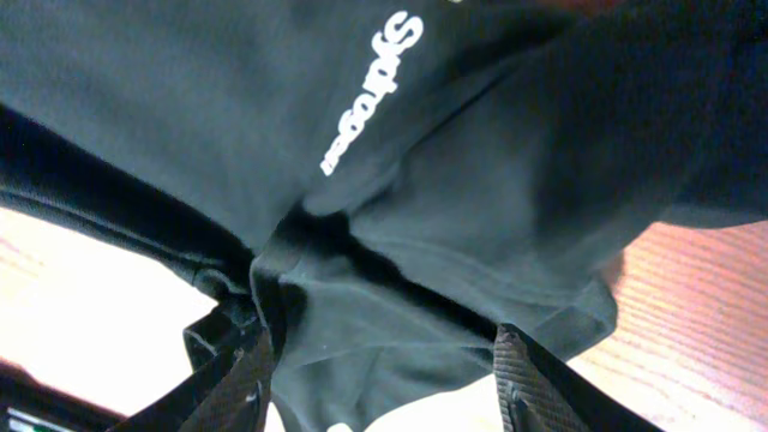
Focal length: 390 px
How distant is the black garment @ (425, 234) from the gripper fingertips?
76 millimeters
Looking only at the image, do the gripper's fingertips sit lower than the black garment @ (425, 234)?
yes
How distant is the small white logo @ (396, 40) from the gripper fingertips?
104 millimeters
